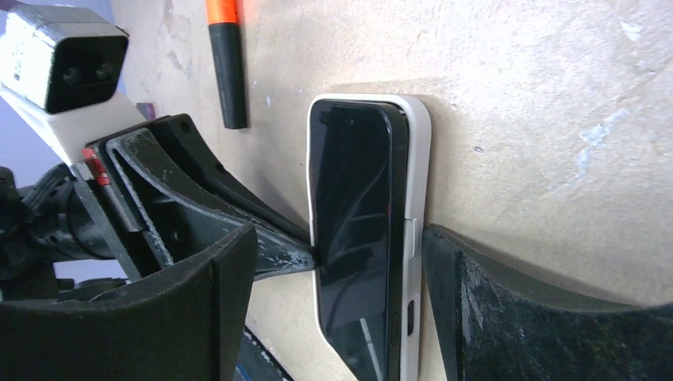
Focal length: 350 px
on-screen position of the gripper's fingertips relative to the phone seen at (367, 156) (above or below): below
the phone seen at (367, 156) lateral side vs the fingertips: right
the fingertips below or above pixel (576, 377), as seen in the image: above
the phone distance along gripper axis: 2.1 cm
